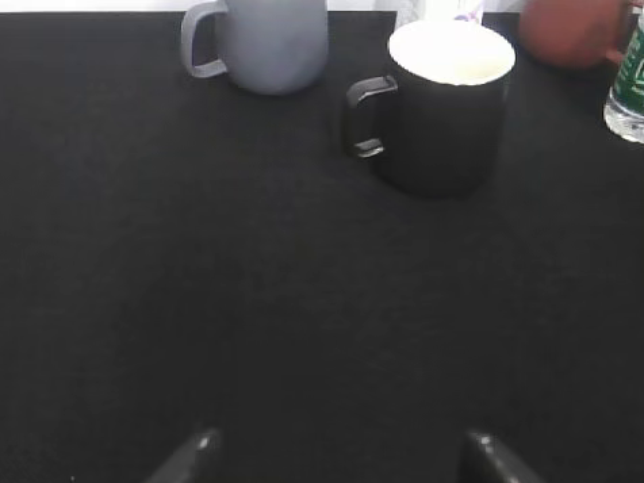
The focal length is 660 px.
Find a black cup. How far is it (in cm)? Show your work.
Location: (430, 145)
Edges: (348, 91), (502, 119)
Apparent size = √((502 − 348)² + (119 − 91)²) = 157 px
Actual size ≈ 10.5 cm
Depth = focal length × actual size ÷ apparent size = 660 × 10.5 ÷ 157 = 44.1 cm
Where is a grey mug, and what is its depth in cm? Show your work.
Location: (272, 41)
Edges: (180, 47), (326, 47)
Apparent size = 326 − 180 = 146 px
Actual size ≈ 11.2 cm
Depth = focal length × actual size ÷ apparent size = 660 × 11.2 ÷ 146 = 50.6 cm
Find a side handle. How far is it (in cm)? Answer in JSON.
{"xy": [374, 87], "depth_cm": 43.9}
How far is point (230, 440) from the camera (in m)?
0.317
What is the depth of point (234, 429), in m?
0.321
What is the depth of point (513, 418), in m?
0.332
